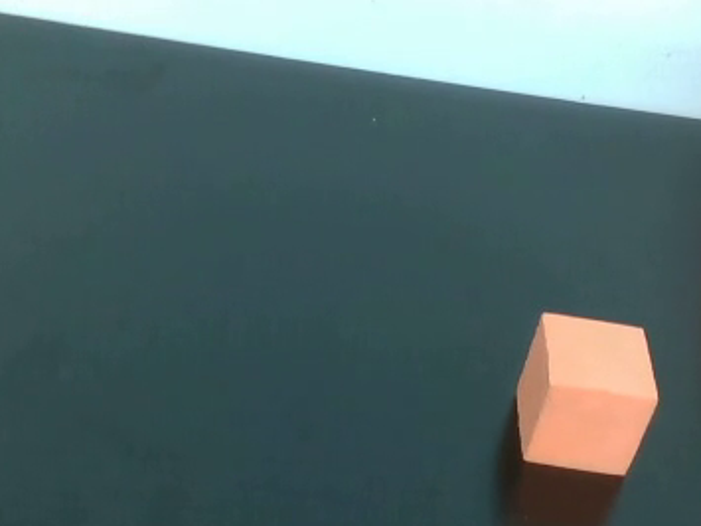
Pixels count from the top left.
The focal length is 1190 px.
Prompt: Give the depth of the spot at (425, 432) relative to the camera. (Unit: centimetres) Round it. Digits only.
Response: 41

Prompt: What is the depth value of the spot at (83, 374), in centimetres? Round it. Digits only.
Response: 40

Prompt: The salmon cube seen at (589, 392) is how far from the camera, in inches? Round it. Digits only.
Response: 15

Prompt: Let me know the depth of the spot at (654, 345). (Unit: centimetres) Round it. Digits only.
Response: 47

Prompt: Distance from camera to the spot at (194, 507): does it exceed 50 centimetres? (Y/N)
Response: N

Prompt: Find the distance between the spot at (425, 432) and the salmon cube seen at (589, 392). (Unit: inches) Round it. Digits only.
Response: 2

